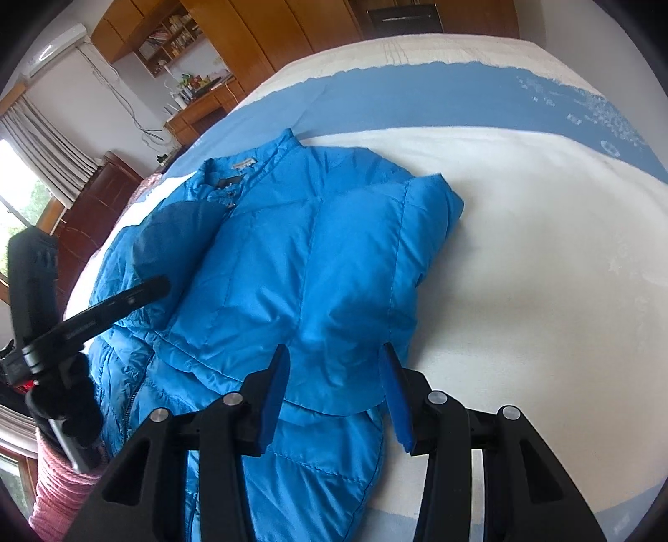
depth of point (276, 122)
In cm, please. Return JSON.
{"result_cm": 37.6}
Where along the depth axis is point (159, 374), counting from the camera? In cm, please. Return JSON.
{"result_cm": 17.8}
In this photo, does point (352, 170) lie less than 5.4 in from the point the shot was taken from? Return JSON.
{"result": false}
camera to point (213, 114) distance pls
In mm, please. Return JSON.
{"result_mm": 1851}
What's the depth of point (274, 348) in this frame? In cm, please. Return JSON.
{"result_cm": 15.2}
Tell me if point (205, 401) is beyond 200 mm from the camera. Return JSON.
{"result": false}
